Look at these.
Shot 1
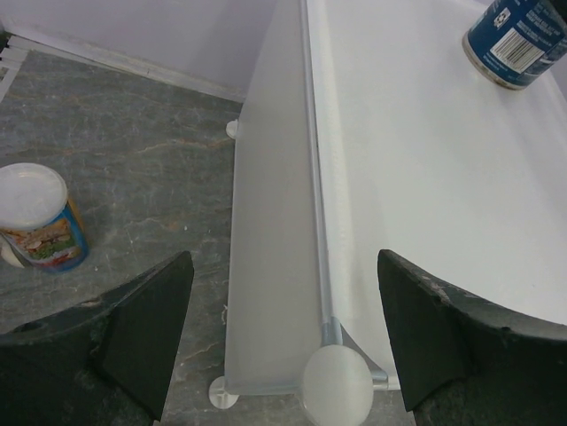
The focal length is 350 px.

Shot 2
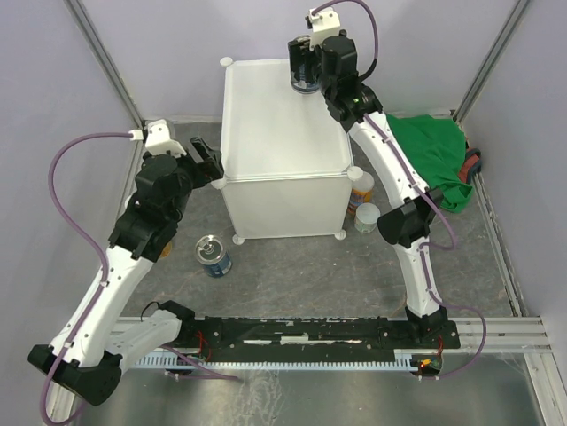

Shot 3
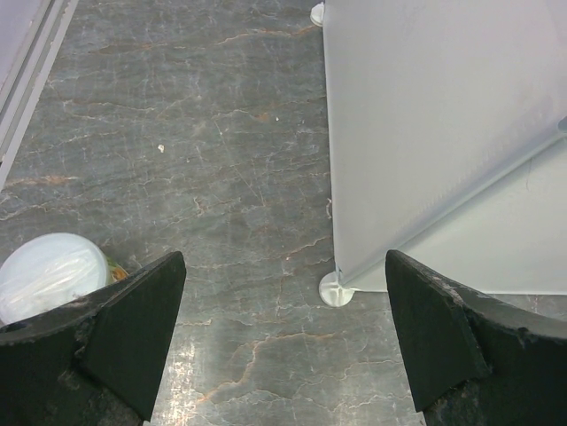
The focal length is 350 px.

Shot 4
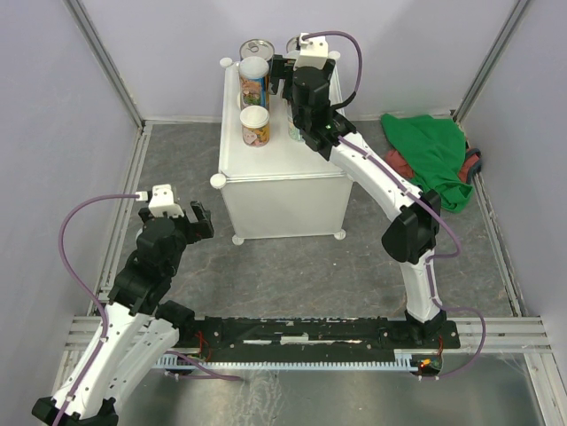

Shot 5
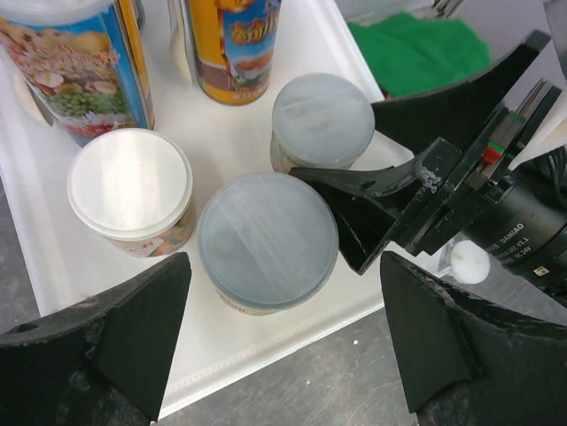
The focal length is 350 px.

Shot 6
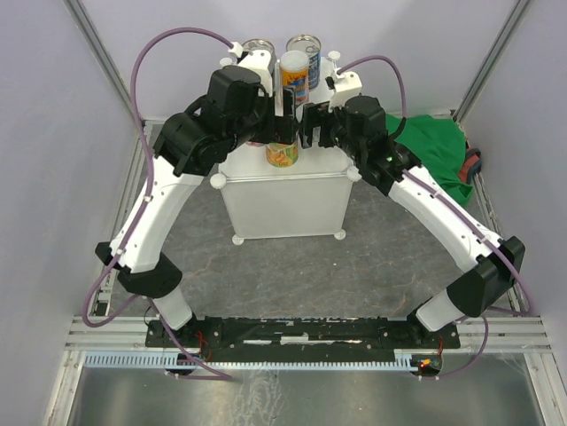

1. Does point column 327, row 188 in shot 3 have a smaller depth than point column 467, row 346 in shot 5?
no
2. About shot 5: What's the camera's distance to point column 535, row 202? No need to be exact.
15 cm
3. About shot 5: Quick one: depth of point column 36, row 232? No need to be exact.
23 cm
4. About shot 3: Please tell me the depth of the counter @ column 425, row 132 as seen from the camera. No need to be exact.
19 cm
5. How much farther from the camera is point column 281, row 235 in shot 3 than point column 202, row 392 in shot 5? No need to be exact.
16 cm
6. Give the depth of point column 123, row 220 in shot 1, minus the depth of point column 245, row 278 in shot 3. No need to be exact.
11 cm
